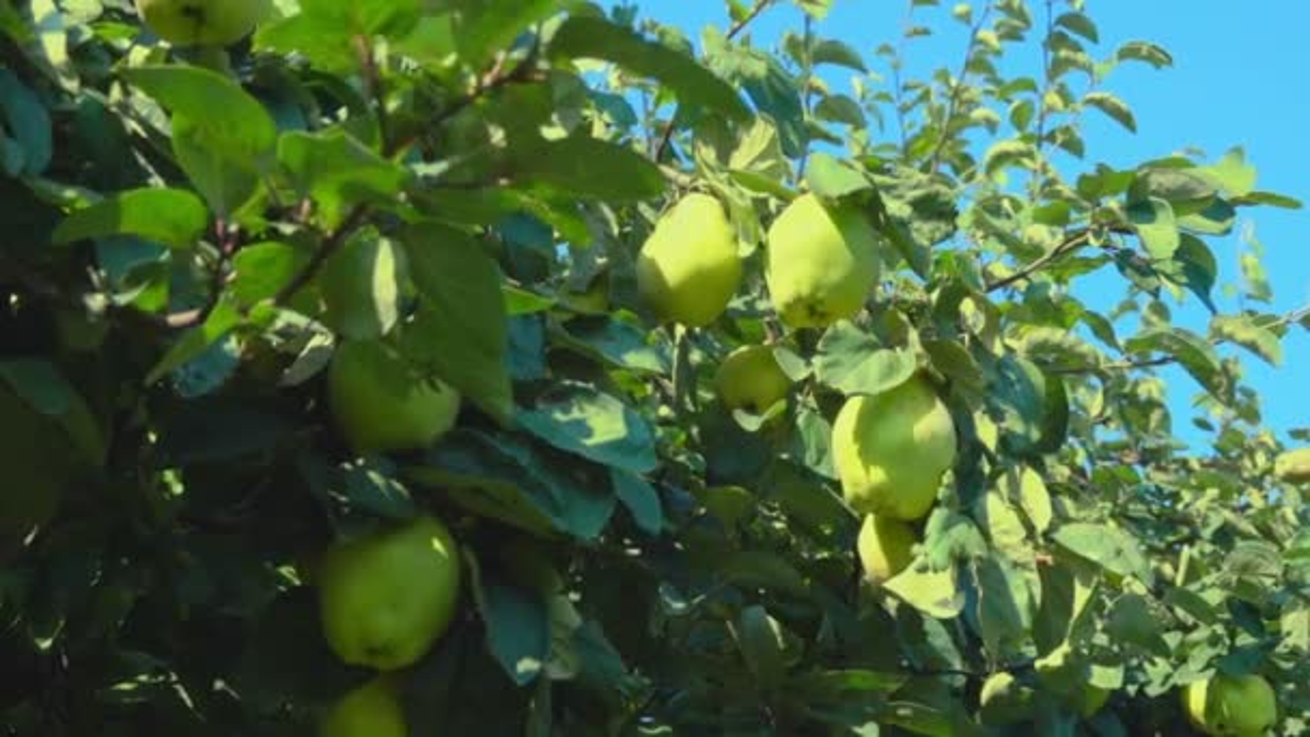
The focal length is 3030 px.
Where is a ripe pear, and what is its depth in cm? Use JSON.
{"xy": [388, 593], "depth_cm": 157.8}
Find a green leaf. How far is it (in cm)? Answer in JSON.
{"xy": [518, 483], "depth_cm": 161.0}
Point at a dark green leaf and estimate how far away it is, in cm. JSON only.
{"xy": [647, 63], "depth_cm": 136.2}
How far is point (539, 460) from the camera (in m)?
1.647
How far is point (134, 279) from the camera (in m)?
1.498
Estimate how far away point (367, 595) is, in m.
1.582
